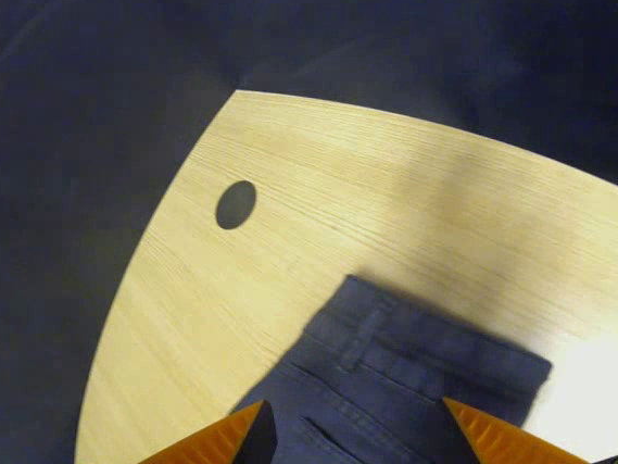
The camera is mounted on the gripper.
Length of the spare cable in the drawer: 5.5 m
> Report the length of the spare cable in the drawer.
The spare cable in the drawer is 5.5 m long.
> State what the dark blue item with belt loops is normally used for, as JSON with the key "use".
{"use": "being worn as clothing"}
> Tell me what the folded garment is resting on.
On the table
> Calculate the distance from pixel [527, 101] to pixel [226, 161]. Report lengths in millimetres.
572
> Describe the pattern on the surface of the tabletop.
The tabletop has a light wood-grain pattern of fine streaks.
